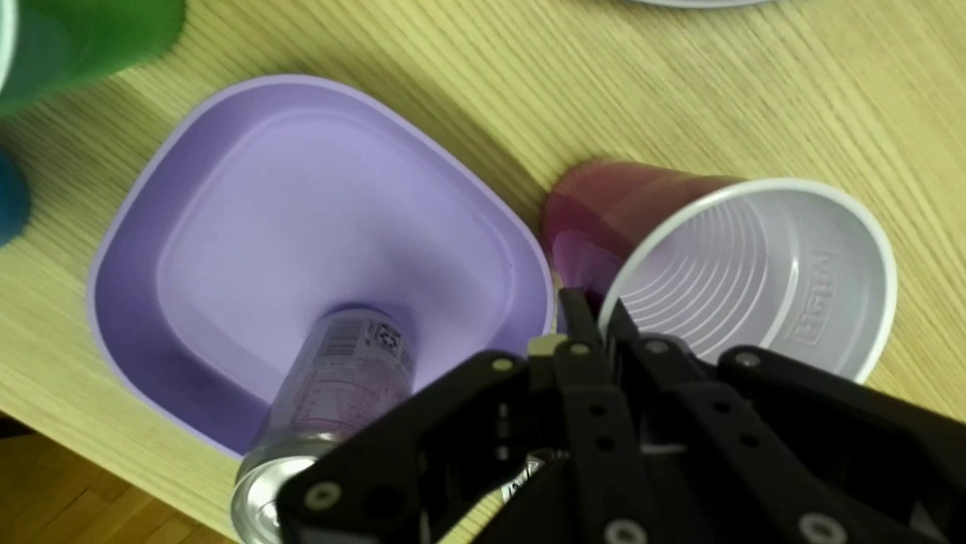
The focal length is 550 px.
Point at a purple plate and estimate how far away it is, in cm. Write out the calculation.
Pixel: (333, 196)
Opposite edges: (91, 326), (480, 181)
Span in the image = √((480 − 91)² + (326 − 181)²) = 415 px
Physical span ≈ 18.0 cm
Distance = focal length × physical span ÷ span in the image = 550 × 18.0 ÷ 415 = 23.9 cm
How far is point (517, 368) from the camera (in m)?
0.12
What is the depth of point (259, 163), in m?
0.25
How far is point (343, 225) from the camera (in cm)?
26.0
